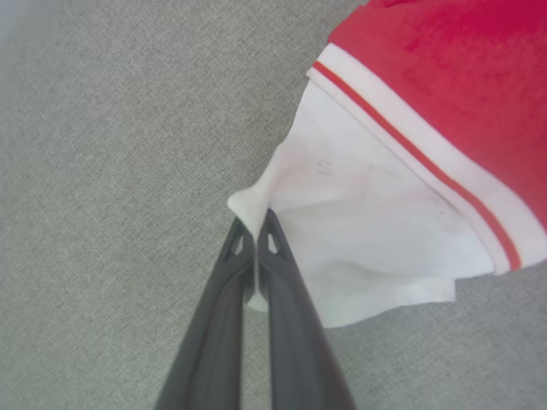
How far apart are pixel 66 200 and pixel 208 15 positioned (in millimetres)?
144

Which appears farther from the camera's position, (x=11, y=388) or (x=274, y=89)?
(x=11, y=388)

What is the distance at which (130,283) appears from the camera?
0.543 feet

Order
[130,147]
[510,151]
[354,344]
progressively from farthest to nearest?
[130,147] → [354,344] → [510,151]

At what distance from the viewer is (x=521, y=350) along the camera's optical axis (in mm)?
133

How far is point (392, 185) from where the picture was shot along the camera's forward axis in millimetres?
128

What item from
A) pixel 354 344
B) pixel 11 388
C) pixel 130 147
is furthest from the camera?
pixel 11 388

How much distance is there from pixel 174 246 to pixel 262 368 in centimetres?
8.2

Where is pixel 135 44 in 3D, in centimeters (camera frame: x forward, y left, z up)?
(16.4, 8.4, 9.9)

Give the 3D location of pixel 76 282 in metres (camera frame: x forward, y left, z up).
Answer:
(0.174, 0.124, -0.049)

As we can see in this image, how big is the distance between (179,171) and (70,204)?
0.263ft

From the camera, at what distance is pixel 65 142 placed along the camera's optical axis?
175 mm

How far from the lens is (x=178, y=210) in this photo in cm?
15.8

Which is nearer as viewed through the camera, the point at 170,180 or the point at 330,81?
the point at 330,81

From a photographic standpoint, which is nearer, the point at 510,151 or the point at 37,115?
the point at 510,151

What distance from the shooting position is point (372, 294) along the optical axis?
13.0cm

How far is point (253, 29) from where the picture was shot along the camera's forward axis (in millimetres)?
147

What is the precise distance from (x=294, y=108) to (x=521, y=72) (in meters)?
0.102

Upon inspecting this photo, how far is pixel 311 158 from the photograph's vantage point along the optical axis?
0.134 meters

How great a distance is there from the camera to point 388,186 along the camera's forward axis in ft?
0.421

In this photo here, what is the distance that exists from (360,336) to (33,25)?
0.300 m

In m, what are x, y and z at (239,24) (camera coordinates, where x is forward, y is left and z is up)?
(0.149, 0.019, 0.100)

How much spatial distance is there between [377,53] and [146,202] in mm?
145
